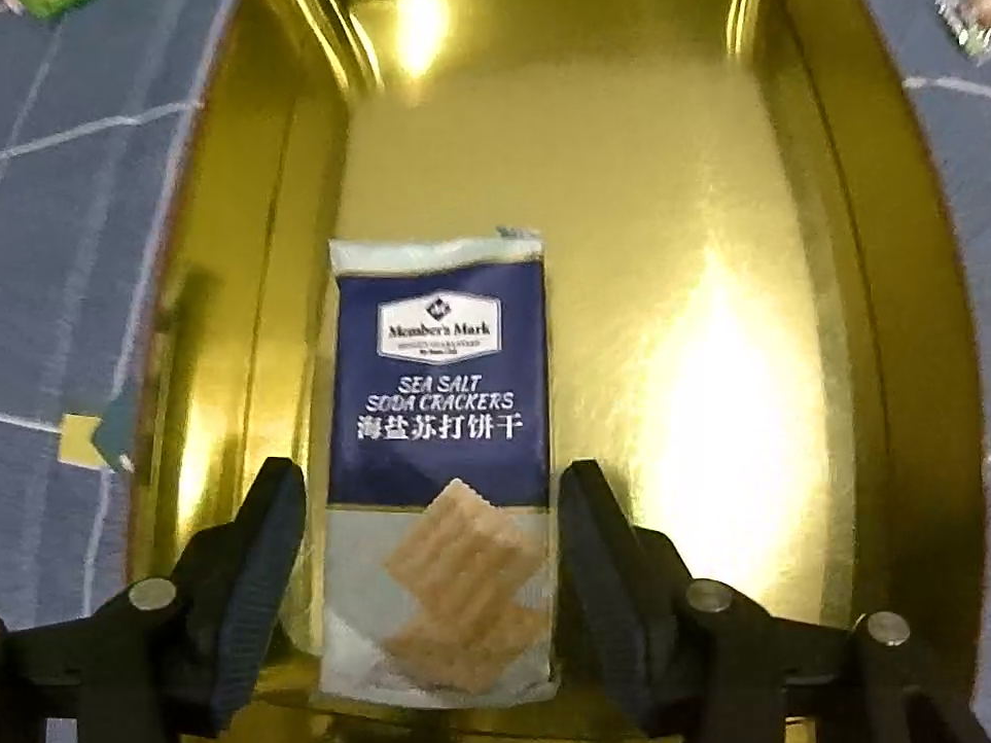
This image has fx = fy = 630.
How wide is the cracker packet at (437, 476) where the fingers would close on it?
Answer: 52 mm
